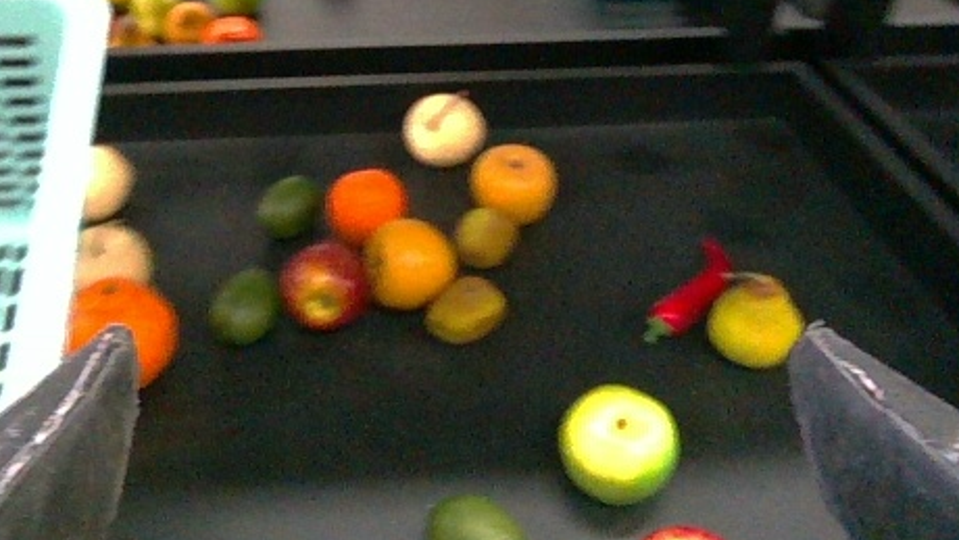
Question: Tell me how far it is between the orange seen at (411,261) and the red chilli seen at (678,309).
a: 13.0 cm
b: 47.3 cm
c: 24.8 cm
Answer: c

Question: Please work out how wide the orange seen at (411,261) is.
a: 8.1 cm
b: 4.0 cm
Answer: a

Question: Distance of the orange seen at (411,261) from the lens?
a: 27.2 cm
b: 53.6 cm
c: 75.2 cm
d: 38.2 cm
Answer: c

